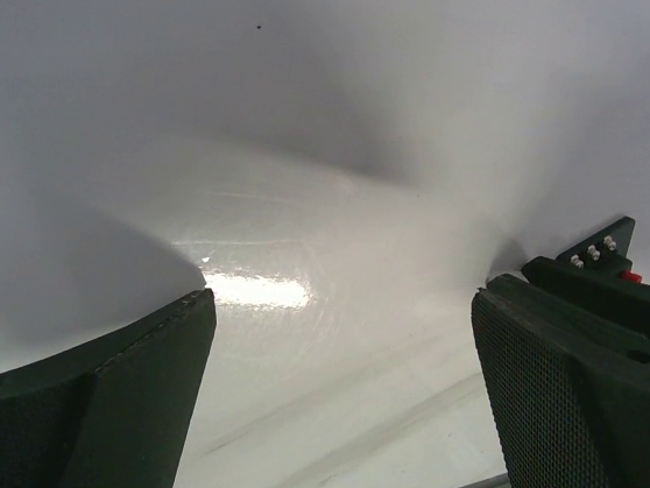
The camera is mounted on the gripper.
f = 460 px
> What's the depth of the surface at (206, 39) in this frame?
roughly 4.8 in
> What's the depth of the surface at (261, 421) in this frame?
roughly 7.7 in
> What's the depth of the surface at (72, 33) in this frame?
roughly 4.3 in
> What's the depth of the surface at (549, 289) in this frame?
roughly 9.3 in
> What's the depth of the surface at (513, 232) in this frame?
roughly 8.9 in
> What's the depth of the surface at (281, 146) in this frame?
roughly 5.7 in
